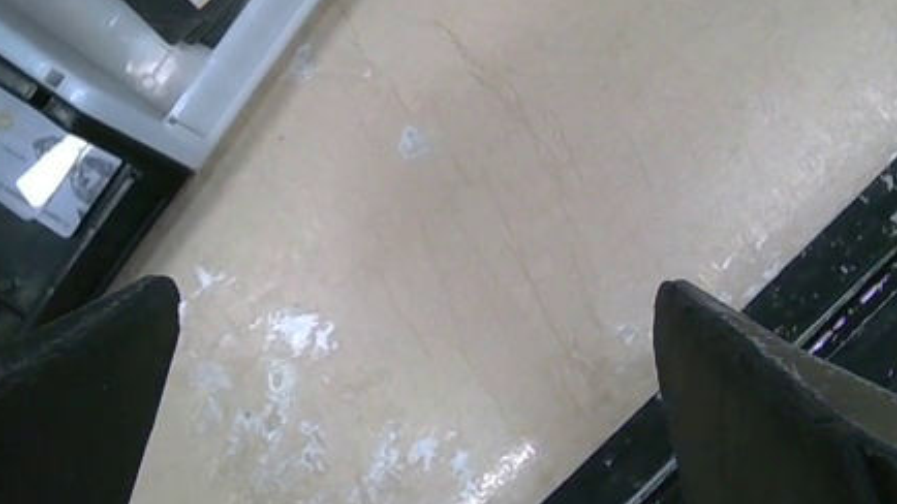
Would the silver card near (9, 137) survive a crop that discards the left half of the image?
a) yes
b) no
b) no

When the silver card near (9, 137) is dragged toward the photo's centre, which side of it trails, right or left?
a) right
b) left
b) left

